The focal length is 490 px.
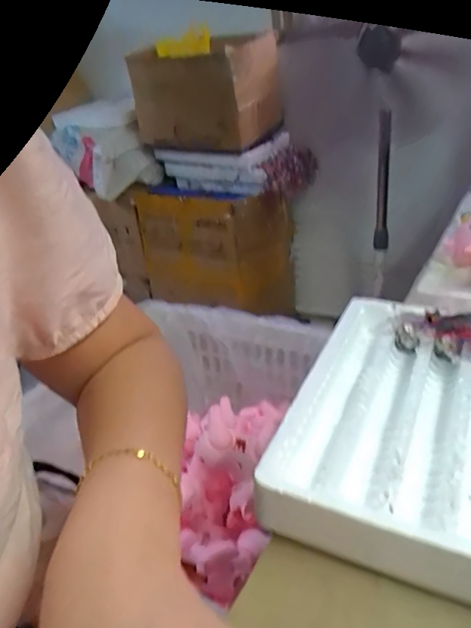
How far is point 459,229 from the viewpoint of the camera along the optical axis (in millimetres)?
659

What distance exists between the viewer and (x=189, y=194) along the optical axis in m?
1.47

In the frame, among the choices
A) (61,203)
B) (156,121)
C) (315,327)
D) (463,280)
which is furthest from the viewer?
(156,121)

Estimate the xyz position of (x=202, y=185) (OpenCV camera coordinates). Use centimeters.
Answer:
(-9.7, -37.9, 144.7)

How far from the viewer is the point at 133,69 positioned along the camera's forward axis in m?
1.34

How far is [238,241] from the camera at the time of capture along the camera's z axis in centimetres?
141.0

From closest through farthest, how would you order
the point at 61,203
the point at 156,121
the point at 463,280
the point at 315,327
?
the point at 61,203 < the point at 463,280 < the point at 315,327 < the point at 156,121

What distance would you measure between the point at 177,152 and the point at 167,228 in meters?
0.23

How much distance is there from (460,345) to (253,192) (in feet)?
3.50

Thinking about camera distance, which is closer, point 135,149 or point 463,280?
point 463,280

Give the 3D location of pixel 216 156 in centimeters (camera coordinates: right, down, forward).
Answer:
(-5.5, -45.3, 141.6)

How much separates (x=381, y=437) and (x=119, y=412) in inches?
6.70

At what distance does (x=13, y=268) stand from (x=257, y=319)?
0.92m

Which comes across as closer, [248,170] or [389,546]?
[389,546]

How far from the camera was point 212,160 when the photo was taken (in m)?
1.43

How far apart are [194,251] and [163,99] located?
42.5 centimetres

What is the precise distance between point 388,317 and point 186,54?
42.66 inches

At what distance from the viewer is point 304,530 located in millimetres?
280

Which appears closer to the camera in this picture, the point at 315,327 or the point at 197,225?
the point at 315,327

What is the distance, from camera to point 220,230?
1404 mm

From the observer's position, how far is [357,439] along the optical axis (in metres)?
0.33

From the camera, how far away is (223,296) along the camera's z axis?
1.49 m

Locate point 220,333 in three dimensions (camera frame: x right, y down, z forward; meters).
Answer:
(-0.036, 0.047, 1.193)
